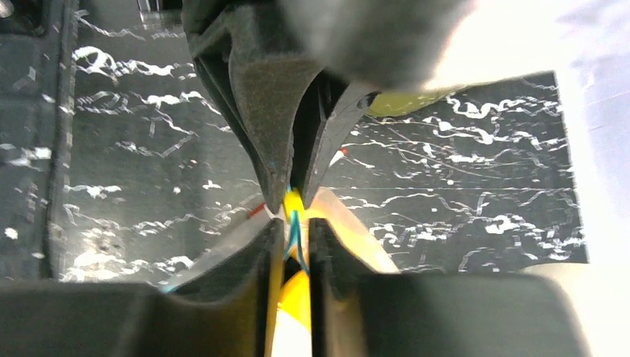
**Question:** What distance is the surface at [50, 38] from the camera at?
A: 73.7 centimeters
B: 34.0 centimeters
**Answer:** B: 34.0 centimeters

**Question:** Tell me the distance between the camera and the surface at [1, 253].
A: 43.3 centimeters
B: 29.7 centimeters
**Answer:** B: 29.7 centimeters

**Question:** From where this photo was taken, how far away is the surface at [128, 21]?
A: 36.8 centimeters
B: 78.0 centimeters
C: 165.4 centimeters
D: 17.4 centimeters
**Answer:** A: 36.8 centimeters

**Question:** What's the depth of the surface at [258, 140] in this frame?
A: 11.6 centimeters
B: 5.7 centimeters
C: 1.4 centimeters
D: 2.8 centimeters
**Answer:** A: 11.6 centimeters

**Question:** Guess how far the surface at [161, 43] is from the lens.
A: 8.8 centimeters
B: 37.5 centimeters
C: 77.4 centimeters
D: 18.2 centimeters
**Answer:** B: 37.5 centimeters

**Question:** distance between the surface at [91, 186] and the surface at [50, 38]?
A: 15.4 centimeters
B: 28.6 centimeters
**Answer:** A: 15.4 centimeters

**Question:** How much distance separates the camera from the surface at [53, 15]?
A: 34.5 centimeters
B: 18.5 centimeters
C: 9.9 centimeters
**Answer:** A: 34.5 centimeters

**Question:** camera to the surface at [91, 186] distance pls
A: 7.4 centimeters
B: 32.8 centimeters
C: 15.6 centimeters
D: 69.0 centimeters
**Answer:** B: 32.8 centimeters

